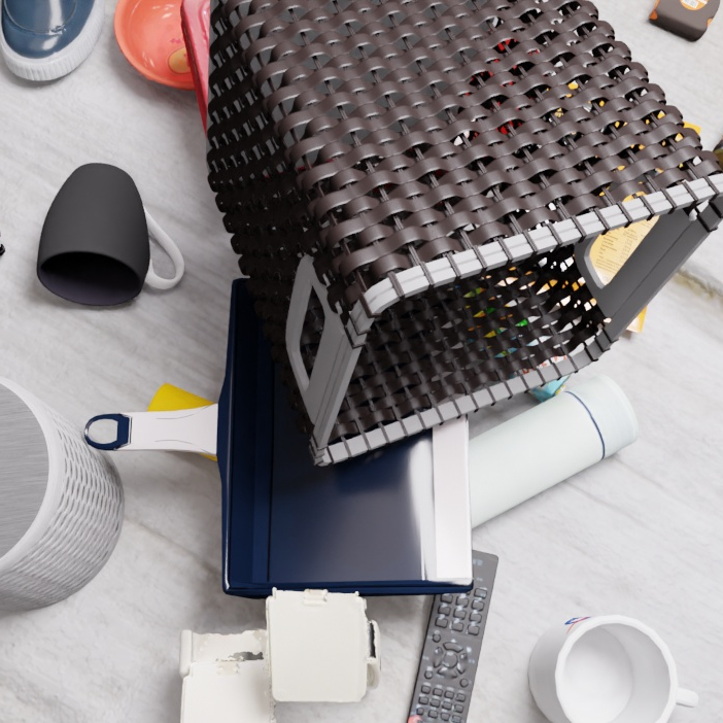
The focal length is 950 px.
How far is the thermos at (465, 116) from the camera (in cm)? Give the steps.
Opposite edges: (457, 3), (457, 230)
Actual span across the line of sight ≈ 20.2 cm
Span in the image = 230 − 3 = 227 px
Depth = focal length × actual span ÷ span in the image = 950 × 20.2 ÷ 227 = 84.5 cm
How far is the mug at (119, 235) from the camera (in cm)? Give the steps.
Opposite edges: (36, 260), (184, 260)
Actual span across the line of sight ≈ 12.4 cm
Span in the image = 184 − 36 = 148 px
Depth = focal length × actual span ÷ span in the image = 950 × 12.4 ÷ 148 = 79.6 cm
